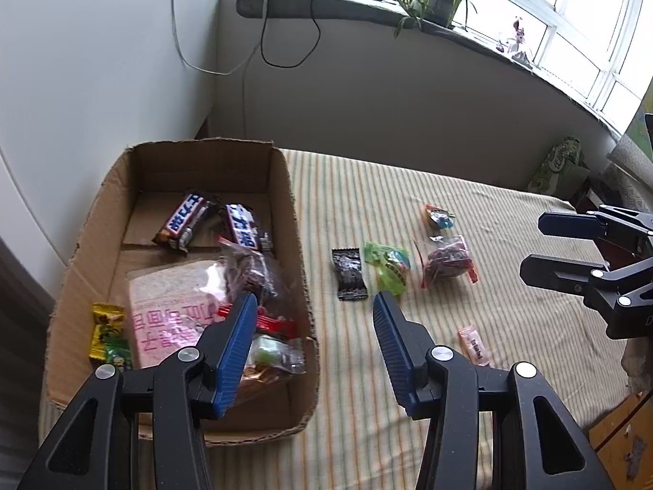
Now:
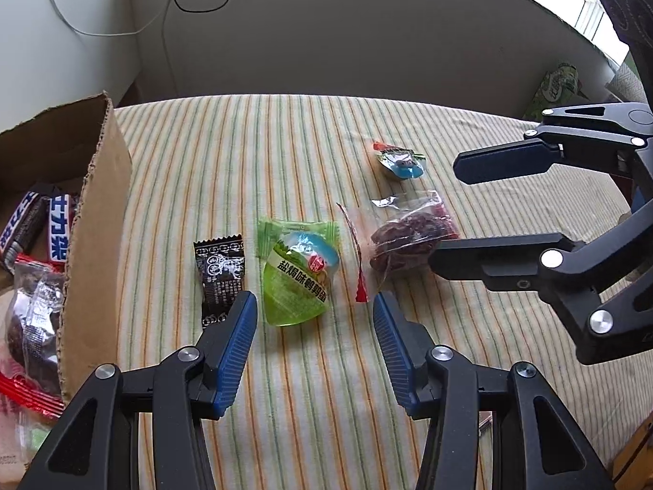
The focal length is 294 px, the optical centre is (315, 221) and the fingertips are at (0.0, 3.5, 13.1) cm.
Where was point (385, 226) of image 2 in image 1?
[436, 251]
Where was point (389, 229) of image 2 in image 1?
[438, 252]
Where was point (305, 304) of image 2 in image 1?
[397, 285]
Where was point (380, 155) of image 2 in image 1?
[430, 212]
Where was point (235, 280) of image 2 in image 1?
[358, 272]
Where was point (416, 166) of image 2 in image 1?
[449, 221]
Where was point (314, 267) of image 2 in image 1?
[401, 268]
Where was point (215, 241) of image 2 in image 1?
[344, 250]
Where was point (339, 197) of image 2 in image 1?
[406, 234]
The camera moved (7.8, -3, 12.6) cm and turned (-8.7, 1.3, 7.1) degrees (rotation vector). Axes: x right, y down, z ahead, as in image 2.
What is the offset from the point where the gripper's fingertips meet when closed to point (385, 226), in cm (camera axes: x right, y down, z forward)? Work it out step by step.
In image 1: (436, 251)
Lens distortion: too large to triangulate
Depth by eye ≈ 15.5 cm
Right of the camera = (x - centre x) * depth / focal length = (385 - 315) * 15.5 / 294 = 3.7 cm
Down from the camera = (y - centre y) * depth / focal length = (226 - 221) * 15.5 / 294 = 0.3 cm
Offset = (right, down, depth) - fingertips = (3.7, 0.3, 15.5) - (0.0, 3.5, 13.1) = (3.7, -3.2, 2.4) cm
Would closing now pinch that exact spot? no
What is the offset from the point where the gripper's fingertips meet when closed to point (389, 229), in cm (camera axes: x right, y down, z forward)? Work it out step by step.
In image 1: (438, 252)
Lens distortion: too large to triangulate
Depth by eye ≈ 15.2 cm
Right of the camera = (x - centre x) * depth / focal length = (389 - 315) * 15.2 / 294 = 3.8 cm
Down from the camera = (y - centre y) * depth / focal length = (229 - 221) * 15.2 / 294 = 0.4 cm
Offset = (right, down, depth) - fingertips = (3.8, 0.4, 15.2) - (0.0, 3.5, 13.1) = (3.8, -3.1, 2.1) cm
Would closing now pinch that exact spot? no
